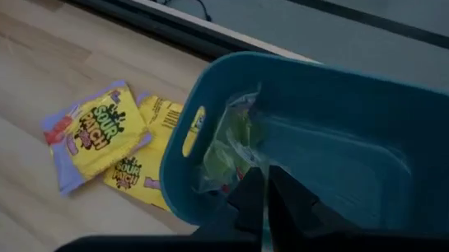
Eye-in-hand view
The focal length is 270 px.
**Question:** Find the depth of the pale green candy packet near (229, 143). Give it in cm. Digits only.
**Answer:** 15.8

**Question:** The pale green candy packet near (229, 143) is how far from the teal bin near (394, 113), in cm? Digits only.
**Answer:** 10.3

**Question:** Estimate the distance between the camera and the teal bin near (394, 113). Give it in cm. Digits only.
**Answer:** 16.0

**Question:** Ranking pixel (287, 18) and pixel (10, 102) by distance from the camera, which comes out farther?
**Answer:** pixel (287, 18)

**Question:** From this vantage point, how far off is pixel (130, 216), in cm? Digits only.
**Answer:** 19.0

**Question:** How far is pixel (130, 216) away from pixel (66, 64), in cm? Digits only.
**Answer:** 16.6

